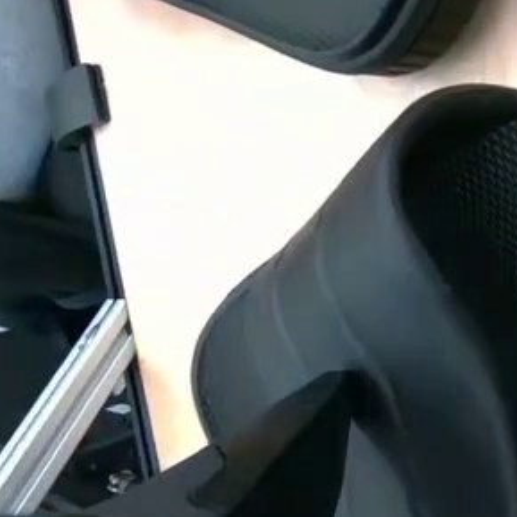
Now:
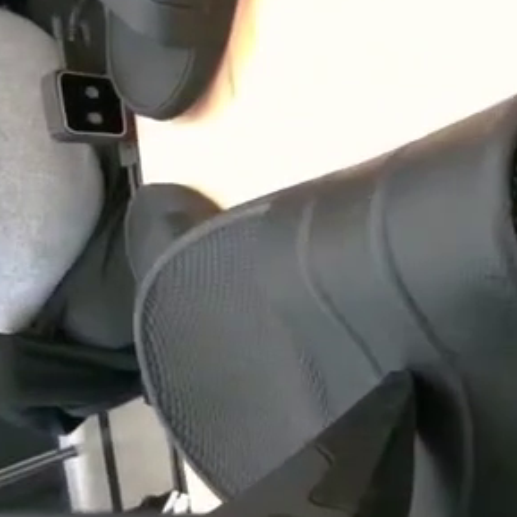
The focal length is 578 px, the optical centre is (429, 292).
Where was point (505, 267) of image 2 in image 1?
moved
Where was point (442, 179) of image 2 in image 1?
moved
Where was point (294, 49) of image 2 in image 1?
out of view
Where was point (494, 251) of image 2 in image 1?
moved
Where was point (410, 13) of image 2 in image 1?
out of view
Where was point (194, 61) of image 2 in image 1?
out of view
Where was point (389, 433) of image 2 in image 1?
on the gripper
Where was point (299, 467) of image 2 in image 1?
on the gripper
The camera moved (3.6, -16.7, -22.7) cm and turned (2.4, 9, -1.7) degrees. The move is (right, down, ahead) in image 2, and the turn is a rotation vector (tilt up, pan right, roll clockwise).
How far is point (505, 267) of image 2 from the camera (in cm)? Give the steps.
In image 1: it moved, so can't triangulate
Estimated depth ≈ 8.1 cm
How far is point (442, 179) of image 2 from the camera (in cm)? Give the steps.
In image 1: it moved, so can't triangulate
Estimated depth ≈ 8.7 cm
